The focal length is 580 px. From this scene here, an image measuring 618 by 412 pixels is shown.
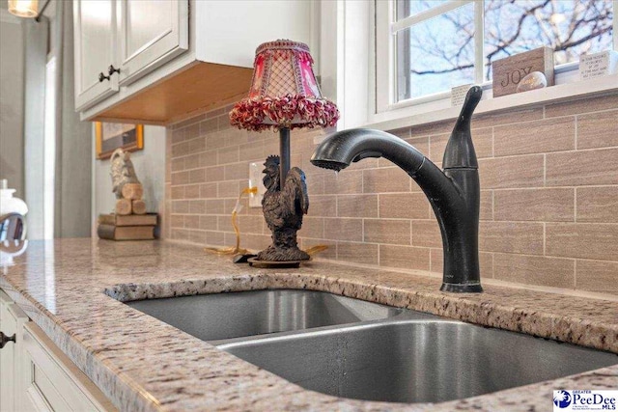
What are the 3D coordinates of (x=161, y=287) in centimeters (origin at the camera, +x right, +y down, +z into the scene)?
(-28, 15, 108)

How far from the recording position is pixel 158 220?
2.47 metres

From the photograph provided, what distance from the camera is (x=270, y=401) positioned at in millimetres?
426

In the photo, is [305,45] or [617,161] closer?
[617,161]

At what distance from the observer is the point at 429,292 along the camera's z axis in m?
0.92

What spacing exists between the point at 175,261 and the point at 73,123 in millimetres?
2519

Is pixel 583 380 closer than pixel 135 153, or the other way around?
pixel 583 380

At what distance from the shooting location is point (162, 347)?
588 millimetres

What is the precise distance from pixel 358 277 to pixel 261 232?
2.17 feet

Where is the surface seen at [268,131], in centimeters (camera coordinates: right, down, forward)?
(-12, -22, 167)

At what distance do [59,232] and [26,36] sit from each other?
5.89ft

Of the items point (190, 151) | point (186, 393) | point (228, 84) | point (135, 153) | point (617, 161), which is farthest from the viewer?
point (135, 153)

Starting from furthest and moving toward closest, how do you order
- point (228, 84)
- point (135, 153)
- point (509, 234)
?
point (135, 153) > point (228, 84) > point (509, 234)

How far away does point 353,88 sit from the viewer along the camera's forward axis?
1417mm

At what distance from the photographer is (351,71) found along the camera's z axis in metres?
1.42

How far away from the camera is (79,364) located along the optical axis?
2.02 feet

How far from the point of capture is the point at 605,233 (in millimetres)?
873

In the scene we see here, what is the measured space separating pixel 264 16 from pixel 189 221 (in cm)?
101

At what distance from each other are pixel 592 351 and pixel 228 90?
4.21 feet

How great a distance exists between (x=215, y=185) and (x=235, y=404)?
162cm

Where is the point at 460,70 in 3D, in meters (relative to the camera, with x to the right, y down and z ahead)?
(0.33, -0.30, 1.28)

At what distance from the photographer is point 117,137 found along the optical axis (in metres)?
3.09
